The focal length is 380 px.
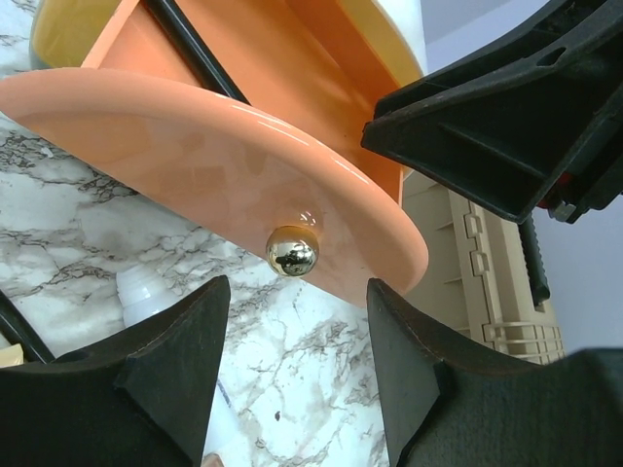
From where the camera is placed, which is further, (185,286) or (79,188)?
(185,286)

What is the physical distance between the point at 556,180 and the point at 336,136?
5.72 inches

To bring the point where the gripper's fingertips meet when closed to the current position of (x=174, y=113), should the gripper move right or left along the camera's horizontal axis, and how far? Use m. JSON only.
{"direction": "left", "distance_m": 0.034}

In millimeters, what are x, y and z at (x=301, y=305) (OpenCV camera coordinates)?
(-17, 82, 468)

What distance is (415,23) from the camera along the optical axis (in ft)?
0.706

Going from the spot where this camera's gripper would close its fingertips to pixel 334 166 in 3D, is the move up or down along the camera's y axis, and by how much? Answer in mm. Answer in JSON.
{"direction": "up", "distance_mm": 42}

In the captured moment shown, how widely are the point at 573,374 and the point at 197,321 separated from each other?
9.1cm

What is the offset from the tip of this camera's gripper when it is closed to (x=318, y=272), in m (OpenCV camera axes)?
(0.009, -0.001, 0.053)

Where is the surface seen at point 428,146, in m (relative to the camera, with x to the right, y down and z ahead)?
(0.052, -0.042, 0.172)

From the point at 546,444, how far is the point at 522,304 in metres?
0.474

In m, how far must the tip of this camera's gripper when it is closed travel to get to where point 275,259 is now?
0.018

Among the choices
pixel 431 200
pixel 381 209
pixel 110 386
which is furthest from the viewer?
pixel 431 200

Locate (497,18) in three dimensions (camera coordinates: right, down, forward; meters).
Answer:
(0.344, -0.413, 0.709)

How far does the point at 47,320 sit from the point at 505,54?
1.040 ft

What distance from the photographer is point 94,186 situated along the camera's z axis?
0.305 meters

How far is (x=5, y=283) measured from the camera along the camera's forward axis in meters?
0.247

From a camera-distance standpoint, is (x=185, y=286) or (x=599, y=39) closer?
(x=599, y=39)

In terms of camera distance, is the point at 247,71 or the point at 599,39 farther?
the point at 247,71

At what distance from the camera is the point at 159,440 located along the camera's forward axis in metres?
0.081

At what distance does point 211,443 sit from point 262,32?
11.47 inches

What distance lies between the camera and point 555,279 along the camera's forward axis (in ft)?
2.164

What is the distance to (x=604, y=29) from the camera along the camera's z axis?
11.8 centimetres

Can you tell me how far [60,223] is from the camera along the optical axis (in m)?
0.280

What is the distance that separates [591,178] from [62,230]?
32.5 centimetres

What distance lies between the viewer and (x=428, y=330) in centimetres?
9.2

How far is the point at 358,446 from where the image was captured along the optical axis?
1.617 ft

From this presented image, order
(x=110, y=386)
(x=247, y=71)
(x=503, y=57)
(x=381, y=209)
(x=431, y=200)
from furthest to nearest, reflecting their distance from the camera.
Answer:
(x=431, y=200), (x=247, y=71), (x=503, y=57), (x=381, y=209), (x=110, y=386)
